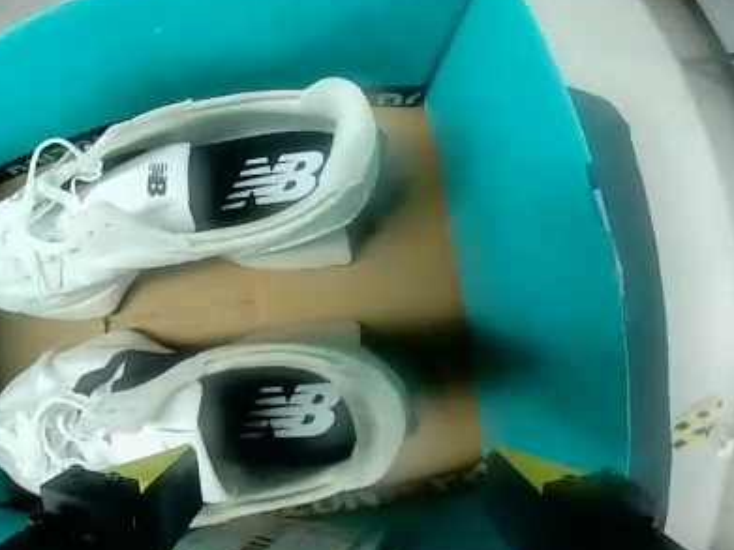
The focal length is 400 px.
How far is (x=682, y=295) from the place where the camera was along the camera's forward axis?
0.367 metres

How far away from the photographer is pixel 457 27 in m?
0.187

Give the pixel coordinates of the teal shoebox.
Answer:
(530, 231)

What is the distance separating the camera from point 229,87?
222mm

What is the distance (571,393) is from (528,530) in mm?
89

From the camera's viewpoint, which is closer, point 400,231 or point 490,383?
point 490,383

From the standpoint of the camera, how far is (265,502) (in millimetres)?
152

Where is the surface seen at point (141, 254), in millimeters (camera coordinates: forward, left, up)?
(161, 103, 11)

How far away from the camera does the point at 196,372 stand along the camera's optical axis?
154 mm

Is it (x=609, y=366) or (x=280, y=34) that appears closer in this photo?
(x=609, y=366)

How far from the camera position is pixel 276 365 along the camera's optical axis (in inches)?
7.12

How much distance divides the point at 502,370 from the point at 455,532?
98mm

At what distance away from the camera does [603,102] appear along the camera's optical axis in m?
0.324

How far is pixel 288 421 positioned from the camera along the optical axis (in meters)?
0.181

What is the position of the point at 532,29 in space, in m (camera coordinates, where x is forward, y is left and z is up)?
(0.132, -0.069, 0.103)

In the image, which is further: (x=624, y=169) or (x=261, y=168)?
(x=624, y=169)

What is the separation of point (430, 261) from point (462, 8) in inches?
6.47

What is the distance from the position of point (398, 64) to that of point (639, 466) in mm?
393
